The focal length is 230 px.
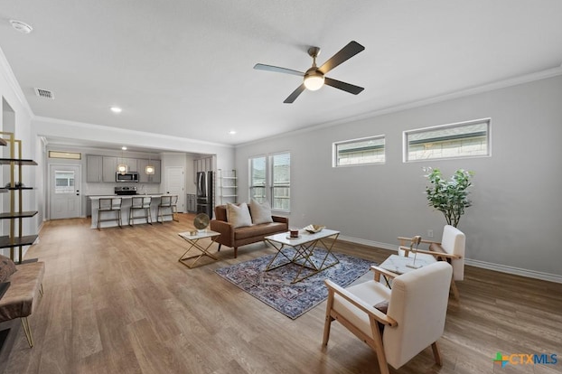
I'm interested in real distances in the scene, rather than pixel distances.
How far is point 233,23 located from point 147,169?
25.8ft

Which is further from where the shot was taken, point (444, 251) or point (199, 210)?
point (199, 210)

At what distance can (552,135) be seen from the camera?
2.96 meters

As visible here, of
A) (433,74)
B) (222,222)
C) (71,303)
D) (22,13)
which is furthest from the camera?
(222,222)

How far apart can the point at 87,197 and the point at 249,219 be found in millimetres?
7788

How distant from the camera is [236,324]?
2.09 metres

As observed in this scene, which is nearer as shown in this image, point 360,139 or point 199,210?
point 360,139

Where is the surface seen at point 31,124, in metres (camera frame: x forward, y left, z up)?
(4.59, 5.06, 1.27)

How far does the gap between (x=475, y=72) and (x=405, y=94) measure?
89 centimetres

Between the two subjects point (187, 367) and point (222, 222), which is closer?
point (187, 367)

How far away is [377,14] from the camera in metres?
1.96

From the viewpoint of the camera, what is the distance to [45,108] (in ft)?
13.8

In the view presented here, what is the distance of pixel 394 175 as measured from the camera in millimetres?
4335

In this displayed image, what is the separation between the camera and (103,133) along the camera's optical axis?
541 centimetres

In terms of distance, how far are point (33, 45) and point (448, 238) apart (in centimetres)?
508

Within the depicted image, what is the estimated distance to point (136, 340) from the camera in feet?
6.12

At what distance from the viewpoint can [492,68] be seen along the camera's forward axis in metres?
2.89

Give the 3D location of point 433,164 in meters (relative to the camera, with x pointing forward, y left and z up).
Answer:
(3.89, -2.61, 0.38)

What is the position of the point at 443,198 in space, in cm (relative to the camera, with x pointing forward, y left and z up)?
(329, -235, -16)

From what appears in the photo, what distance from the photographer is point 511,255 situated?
10.6 ft

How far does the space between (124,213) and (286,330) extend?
22.9 feet

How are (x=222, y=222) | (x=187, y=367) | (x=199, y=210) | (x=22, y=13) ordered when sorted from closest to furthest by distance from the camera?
(x=187, y=367) → (x=22, y=13) → (x=222, y=222) → (x=199, y=210)

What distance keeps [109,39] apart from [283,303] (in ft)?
10.6
